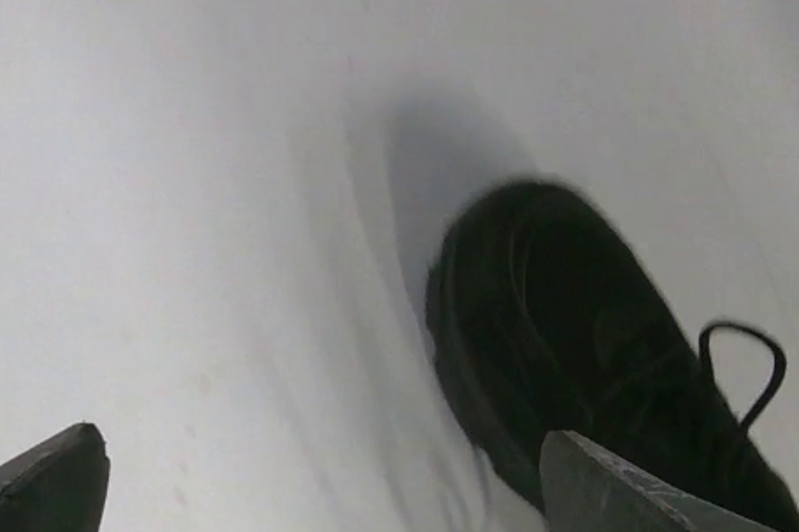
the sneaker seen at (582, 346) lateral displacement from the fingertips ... Right 10.1 centimeters
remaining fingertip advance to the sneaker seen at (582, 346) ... 10.8 centimeters
